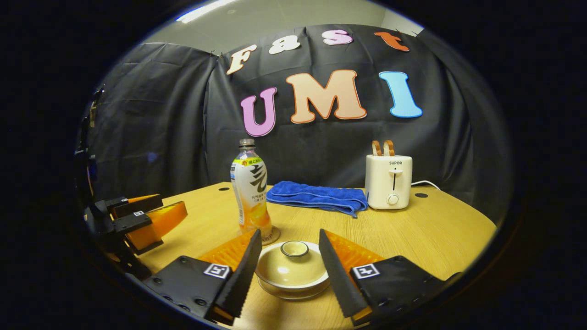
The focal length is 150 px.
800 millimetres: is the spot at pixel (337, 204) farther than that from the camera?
no
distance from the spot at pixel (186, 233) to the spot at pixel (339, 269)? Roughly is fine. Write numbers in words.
three hundred forty-eight millimetres
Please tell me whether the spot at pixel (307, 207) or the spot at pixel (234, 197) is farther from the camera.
the spot at pixel (234, 197)
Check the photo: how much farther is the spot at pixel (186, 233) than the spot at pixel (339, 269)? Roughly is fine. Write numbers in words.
one hundred seventy-seven millimetres
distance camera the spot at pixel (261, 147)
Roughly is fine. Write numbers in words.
eight hundred fifty-seven millimetres
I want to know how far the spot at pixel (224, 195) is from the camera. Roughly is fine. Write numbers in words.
five hundred seventy-four millimetres
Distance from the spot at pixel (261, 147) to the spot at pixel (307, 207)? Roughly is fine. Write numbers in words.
five hundred sixty-five millimetres
